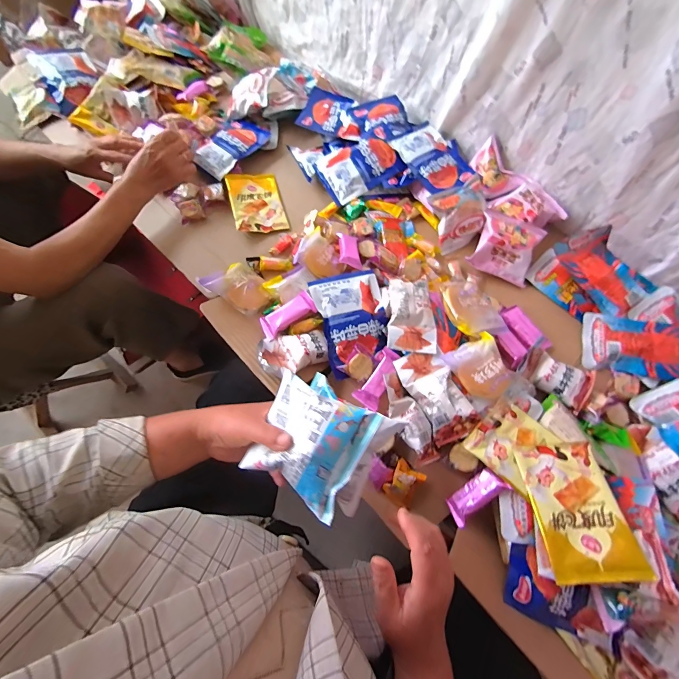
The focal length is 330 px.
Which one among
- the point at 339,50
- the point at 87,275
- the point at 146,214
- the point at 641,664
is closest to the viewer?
the point at 641,664

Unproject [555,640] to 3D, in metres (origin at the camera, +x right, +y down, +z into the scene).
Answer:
(0.258, 0.360, 0.391)

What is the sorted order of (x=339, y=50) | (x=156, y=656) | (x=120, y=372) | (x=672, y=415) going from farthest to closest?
(x=120, y=372) → (x=339, y=50) → (x=672, y=415) → (x=156, y=656)

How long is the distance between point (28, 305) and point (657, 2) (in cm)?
102.9

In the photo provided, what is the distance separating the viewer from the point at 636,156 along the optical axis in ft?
1.614

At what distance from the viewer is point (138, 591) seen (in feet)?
0.730

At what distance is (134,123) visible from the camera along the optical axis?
748mm

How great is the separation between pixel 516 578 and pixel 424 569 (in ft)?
0.615

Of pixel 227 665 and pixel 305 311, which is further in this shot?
pixel 305 311

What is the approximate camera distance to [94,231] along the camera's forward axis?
576mm

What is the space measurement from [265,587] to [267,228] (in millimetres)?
586

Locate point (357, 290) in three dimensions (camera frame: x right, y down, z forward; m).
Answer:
(0.030, -0.081, 0.549)

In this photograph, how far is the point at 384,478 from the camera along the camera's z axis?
493 millimetres

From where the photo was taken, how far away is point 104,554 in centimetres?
21.5

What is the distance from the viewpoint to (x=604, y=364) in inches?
21.70

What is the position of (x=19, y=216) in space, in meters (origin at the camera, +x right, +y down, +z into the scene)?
(-0.761, -0.291, 0.777)

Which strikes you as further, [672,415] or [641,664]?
[672,415]

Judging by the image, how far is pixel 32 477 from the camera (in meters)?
0.313

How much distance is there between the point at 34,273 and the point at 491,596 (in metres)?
0.818

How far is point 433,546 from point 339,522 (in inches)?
23.72

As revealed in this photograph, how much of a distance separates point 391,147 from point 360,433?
1.918 ft

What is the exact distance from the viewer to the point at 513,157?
2.071 ft

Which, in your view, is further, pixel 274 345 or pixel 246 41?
pixel 246 41
